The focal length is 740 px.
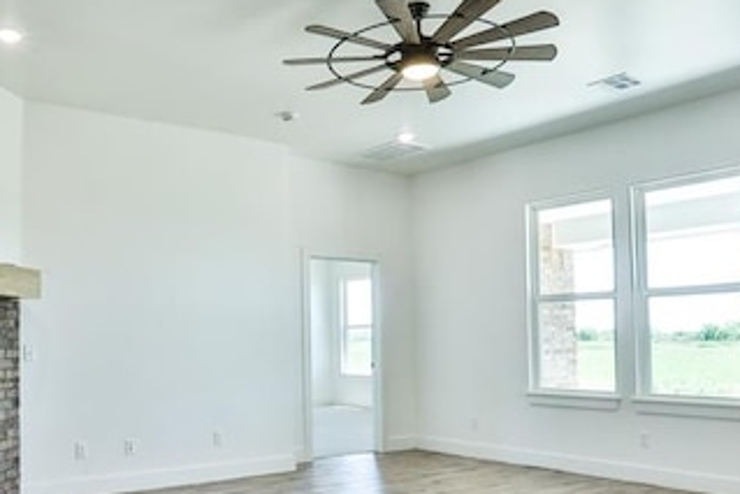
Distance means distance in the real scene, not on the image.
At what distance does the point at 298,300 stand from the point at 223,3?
11.3 ft

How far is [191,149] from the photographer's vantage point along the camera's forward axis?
252 inches

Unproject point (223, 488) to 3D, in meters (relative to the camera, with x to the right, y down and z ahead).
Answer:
(-1.19, 1.97, 5.81)

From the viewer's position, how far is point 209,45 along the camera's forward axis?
464 centimetres

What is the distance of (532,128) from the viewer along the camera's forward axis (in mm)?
6849

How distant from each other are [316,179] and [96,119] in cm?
248

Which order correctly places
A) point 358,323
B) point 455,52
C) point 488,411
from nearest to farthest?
point 455,52, point 488,411, point 358,323

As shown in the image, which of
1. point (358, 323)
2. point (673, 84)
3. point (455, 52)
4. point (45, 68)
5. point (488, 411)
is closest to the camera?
point (455, 52)

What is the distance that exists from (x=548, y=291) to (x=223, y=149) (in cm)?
331

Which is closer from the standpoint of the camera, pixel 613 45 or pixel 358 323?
pixel 613 45

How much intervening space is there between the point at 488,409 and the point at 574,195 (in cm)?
223

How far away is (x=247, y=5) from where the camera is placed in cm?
413

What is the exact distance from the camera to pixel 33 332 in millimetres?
5296

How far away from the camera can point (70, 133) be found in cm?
569

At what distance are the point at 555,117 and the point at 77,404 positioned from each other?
4527mm

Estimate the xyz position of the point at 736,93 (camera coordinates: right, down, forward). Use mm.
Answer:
(2702, -1112, 6013)

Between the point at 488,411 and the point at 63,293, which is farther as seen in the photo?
the point at 488,411

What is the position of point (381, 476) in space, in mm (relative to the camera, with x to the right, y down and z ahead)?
(93, 2032, 6441)

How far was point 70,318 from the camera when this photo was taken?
551 centimetres

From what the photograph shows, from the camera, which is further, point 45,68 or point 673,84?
point 673,84

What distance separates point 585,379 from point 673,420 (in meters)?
0.89

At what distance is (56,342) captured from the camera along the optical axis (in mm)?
5408

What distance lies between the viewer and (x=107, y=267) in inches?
227
